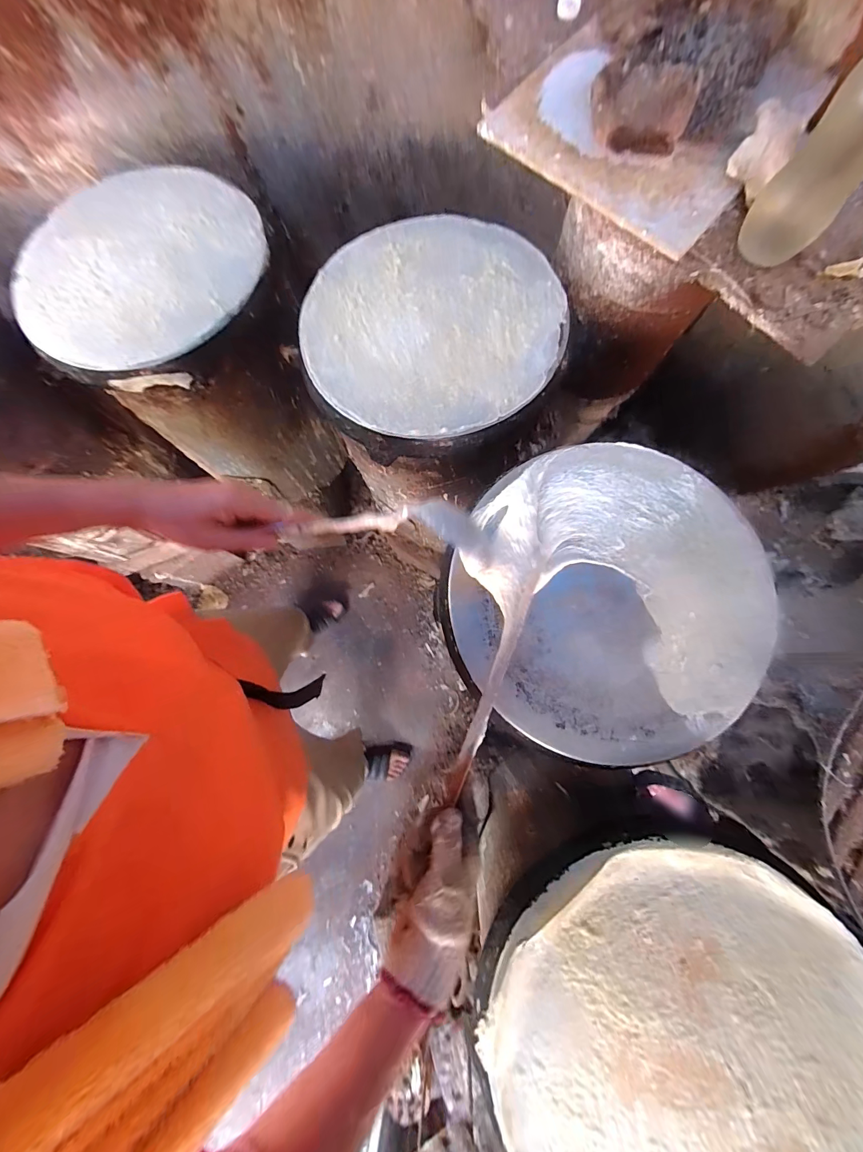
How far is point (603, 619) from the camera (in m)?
0.438
